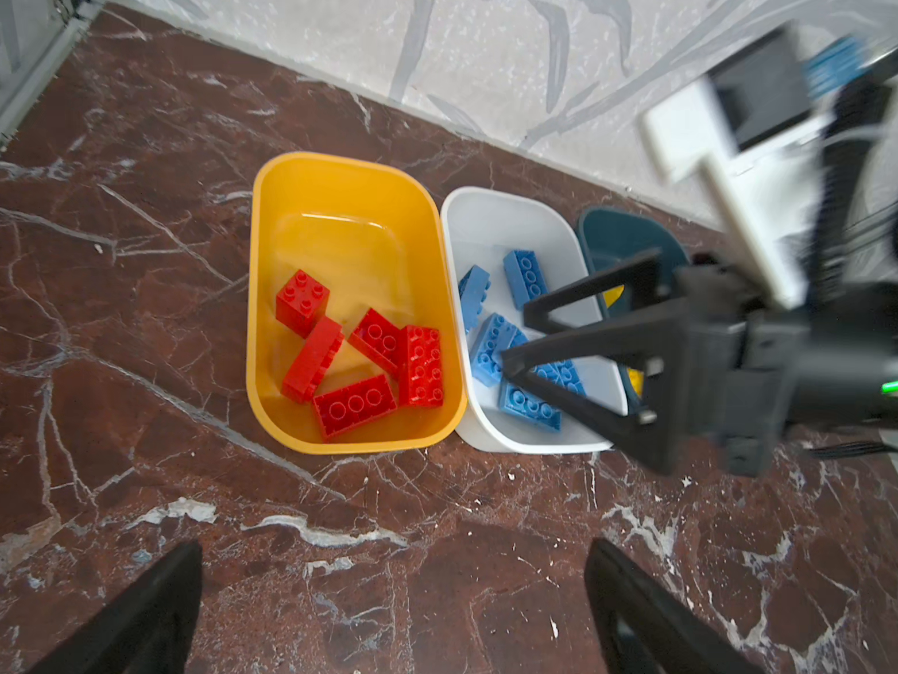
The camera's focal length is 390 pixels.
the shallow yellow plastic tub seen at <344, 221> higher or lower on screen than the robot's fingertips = higher
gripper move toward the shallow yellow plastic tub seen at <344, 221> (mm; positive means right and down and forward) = (-46, -14, 350)
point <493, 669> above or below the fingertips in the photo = below
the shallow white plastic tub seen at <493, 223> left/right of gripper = right
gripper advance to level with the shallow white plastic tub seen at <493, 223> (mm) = 373
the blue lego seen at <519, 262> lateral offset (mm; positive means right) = 146
